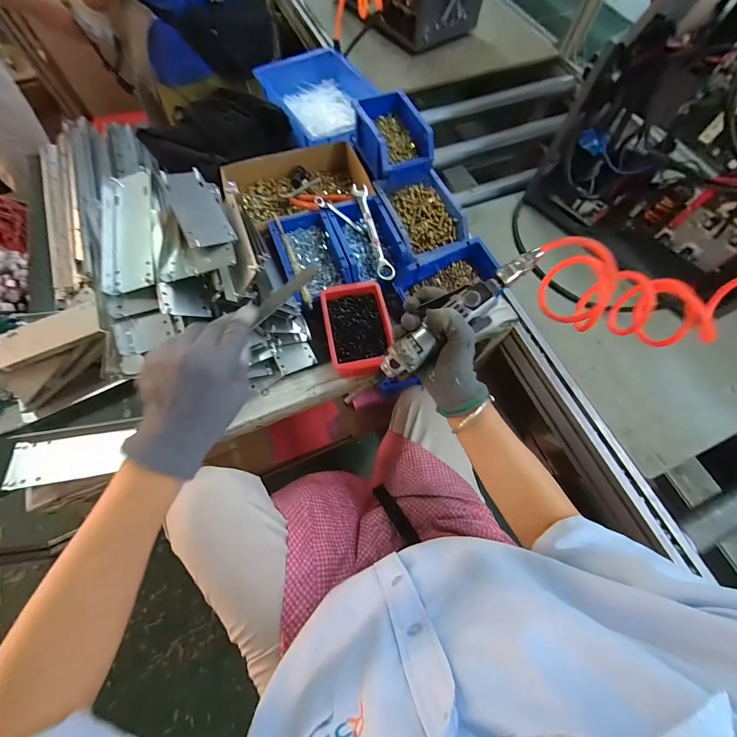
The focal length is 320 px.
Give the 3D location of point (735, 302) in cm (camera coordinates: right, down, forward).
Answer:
(58.9, -10.6, 51.6)

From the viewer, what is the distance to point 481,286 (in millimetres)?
358

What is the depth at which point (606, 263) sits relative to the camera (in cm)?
34.5

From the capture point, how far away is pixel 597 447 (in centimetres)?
51.1

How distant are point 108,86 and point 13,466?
1620 mm

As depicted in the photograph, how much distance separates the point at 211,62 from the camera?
84.0 cm

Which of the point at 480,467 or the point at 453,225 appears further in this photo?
the point at 453,225

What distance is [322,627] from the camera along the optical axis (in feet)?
1.075

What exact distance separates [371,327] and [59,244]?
1.907 ft

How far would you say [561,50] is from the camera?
3.212 feet

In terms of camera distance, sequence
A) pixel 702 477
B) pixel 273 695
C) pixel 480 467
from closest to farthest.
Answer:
1. pixel 273 695
2. pixel 480 467
3. pixel 702 477

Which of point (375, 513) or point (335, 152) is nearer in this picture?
point (375, 513)

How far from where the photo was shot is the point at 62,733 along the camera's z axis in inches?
7.93

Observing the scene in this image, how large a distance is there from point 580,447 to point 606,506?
107mm

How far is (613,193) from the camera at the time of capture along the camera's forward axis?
632 mm

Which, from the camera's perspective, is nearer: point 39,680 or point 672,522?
point 39,680

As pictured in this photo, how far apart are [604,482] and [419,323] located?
422 millimetres

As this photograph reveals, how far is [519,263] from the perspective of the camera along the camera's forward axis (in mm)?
349

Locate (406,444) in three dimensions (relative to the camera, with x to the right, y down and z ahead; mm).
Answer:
(75, 150, 632)

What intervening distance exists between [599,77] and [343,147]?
0.440 meters

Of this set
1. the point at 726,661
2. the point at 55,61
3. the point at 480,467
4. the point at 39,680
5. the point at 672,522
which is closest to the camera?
the point at 726,661

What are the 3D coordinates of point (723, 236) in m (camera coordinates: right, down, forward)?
(0.589, -0.219, 0.534)

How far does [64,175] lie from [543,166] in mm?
939
